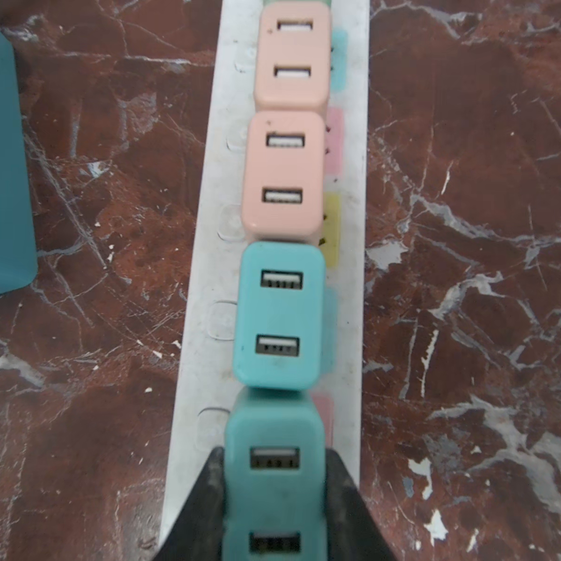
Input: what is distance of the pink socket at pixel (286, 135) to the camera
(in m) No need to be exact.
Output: It's 0.10 meters away.
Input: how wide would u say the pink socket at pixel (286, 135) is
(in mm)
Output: The pink socket at pixel (286, 135): about 24 millimeters.
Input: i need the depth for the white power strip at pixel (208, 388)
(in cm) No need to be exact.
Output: 13 centimeters or so.
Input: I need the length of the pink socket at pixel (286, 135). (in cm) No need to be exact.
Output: About 4 centimeters, I think.
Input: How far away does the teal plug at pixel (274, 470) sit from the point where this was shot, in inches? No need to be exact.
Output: 3 inches, roughly.
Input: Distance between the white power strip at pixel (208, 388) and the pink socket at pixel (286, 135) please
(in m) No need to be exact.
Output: Looks like 0.09 meters.
